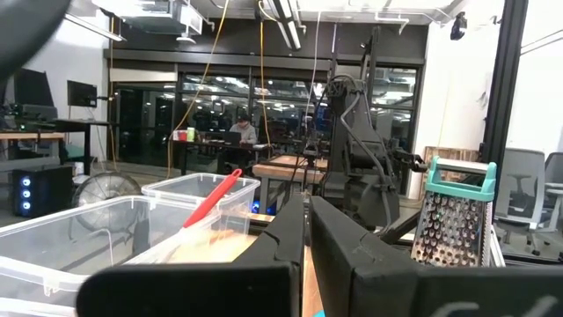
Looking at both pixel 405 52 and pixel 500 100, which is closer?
pixel 500 100

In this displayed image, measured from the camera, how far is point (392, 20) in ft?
14.46

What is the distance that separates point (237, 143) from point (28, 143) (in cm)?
250.1

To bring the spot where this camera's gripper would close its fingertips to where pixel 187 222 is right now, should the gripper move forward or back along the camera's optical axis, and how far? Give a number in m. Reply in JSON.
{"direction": "forward", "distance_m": 0.326}

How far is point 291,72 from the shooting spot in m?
4.86

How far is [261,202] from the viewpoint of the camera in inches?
96.96

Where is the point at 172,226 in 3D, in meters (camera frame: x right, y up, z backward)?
(-0.194, -0.115, -0.499)

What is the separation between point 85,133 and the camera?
396.3 centimetres

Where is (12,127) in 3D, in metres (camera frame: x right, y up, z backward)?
(-3.034, 0.380, -3.158)

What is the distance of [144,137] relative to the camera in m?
5.12

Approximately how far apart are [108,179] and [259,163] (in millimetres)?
1491

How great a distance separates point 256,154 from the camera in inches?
162.04

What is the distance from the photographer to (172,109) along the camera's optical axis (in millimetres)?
5071

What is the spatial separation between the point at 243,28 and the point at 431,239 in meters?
5.12

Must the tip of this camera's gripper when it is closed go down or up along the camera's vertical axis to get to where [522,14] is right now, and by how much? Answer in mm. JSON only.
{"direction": "up", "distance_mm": 355}

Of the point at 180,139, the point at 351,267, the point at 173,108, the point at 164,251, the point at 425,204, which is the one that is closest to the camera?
the point at 351,267

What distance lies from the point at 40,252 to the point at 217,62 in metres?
5.11

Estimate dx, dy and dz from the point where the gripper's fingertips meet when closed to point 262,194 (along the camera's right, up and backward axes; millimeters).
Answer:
(-186, -260, -2308)

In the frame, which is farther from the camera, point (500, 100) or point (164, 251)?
point (500, 100)

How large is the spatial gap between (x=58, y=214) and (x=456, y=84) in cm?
517.7

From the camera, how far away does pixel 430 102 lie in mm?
4510

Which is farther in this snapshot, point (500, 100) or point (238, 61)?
point (238, 61)

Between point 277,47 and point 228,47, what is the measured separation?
88.4cm

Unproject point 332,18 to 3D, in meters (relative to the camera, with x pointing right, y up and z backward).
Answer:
(0.826, 2.384, -4.722)

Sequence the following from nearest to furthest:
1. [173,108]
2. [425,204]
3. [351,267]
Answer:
[351,267] < [425,204] < [173,108]

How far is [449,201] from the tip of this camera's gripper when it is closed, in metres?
0.56

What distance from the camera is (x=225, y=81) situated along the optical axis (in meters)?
5.02
